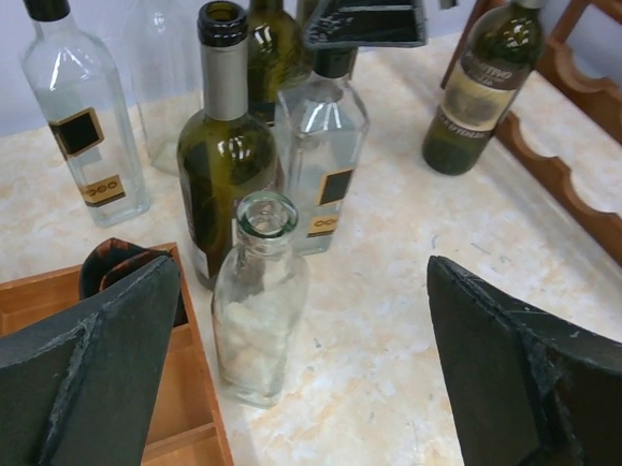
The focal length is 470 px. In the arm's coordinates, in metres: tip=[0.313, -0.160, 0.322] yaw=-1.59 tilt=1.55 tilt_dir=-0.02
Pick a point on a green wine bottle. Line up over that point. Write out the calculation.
Green wine bottle: pixel (483, 91)
Where the gripper would land: (270, 462)
Error right in the image ≈ 0.206 m
Error up in the image ≈ 0.325 m
Image right, in the arm's axes = (cos(yaw), sin(yaw)) = (cos(-1.59), sin(-1.59)) = (-0.019, -1.000)
Image up, in the arm's axes = (-sin(yaw), cos(yaw)) = (1.000, -0.019)
Move = error right · image right + error up · image up = 0.206 · (-0.019, -1.000) + 0.325 · (1.000, -0.019) = (0.321, -0.212) m
Target = tip + move = (0.313, -0.160) + (0.321, -0.212) = (0.634, -0.372) m
Distance to move = √(0.321² + (-0.212)²) = 0.385 m
Lined up to begin with (within 0.02 m)? 0.385 ≥ 0.02, so no
